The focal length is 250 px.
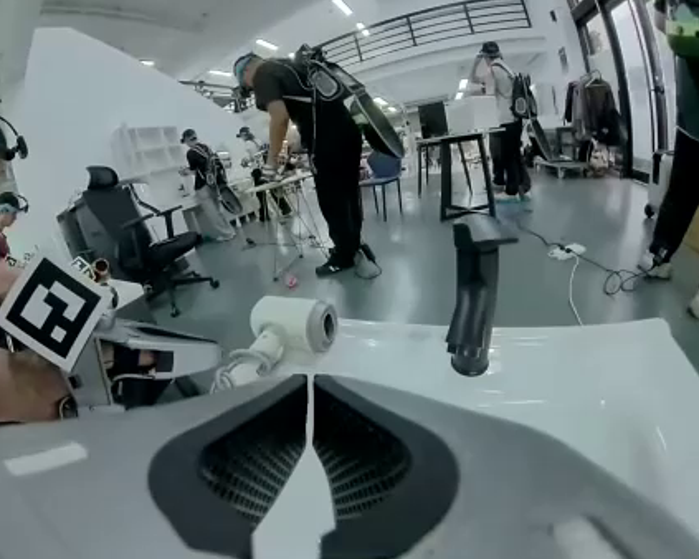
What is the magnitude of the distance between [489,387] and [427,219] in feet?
7.172

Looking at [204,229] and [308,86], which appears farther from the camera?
[204,229]

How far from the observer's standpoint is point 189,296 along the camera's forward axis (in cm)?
167.9

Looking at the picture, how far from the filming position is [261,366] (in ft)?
0.984

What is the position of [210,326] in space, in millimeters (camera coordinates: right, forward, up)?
(-792, 1303, -288)

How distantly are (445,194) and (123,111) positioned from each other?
399.2 centimetres

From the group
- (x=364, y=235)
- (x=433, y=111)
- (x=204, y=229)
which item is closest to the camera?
(x=364, y=235)

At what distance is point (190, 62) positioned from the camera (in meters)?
4.714

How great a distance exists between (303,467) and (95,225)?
222.7 centimetres

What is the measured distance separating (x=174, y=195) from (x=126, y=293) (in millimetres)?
2996

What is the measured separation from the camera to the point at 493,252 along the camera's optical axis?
0.213m

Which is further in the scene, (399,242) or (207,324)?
(399,242)

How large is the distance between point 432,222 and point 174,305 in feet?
7.043

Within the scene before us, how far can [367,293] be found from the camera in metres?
1.371

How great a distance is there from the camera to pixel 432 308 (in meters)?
1.165

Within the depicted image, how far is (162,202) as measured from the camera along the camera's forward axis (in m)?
2.663

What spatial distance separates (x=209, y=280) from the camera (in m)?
1.742

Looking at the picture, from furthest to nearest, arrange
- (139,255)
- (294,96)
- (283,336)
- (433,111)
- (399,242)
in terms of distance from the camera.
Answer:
(433,111) → (399,242) → (139,255) → (294,96) → (283,336)

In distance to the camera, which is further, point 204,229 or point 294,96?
point 204,229

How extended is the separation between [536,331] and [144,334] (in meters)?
0.445

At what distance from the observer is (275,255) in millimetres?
2151

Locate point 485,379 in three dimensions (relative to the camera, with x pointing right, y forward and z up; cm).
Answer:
(15.4, 26.6, -11.4)

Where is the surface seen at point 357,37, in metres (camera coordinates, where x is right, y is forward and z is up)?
(0.372, 4.030, 5.205)
